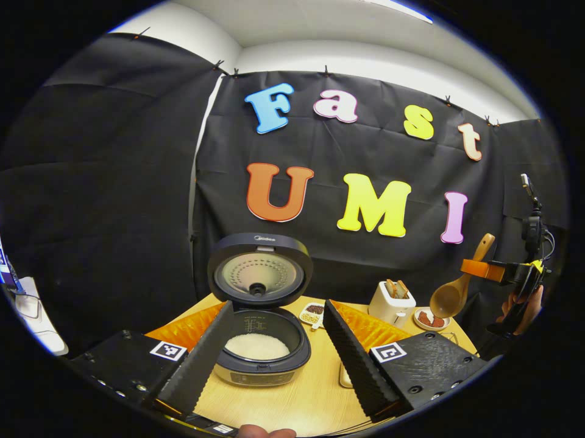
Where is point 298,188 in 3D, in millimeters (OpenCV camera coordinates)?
(30, -160, 878)

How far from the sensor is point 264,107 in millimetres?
852

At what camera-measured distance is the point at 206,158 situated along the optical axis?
877 millimetres

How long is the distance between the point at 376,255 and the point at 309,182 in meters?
0.486

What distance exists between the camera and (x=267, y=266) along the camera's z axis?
0.380 meters

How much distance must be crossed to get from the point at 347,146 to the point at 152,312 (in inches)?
52.51

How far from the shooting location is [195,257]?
0.932 m

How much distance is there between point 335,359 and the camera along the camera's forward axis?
38.3 centimetres

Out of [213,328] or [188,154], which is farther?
[188,154]

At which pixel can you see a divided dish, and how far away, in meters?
(312, 312), 0.618 meters

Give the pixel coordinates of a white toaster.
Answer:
(392, 301)

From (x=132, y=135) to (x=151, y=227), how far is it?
0.459m

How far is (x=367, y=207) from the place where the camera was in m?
0.817

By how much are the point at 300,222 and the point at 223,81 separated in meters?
1.037

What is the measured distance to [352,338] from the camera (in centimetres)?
8.4

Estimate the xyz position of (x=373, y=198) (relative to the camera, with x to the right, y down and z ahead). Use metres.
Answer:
(0.361, -0.104, 0.813)

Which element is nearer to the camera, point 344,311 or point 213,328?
point 213,328

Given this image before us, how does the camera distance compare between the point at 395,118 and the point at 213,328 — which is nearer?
the point at 213,328

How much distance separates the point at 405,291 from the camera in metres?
0.528
